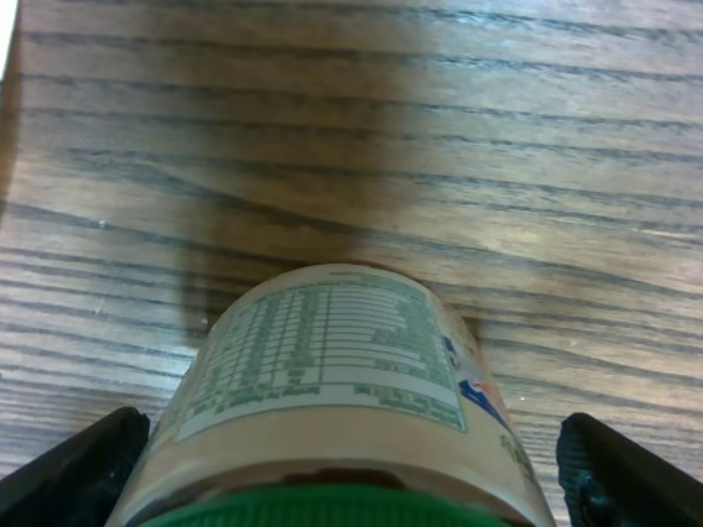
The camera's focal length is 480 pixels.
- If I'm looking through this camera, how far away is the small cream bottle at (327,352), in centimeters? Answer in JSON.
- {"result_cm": 7.4}
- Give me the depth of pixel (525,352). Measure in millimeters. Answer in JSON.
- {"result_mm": 115}
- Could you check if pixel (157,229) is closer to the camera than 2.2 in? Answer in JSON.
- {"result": false}
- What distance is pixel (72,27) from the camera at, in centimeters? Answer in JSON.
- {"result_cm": 8.8}
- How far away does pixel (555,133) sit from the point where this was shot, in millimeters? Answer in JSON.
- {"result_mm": 95}
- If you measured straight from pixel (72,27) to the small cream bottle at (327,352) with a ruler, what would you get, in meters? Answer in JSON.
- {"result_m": 0.076}
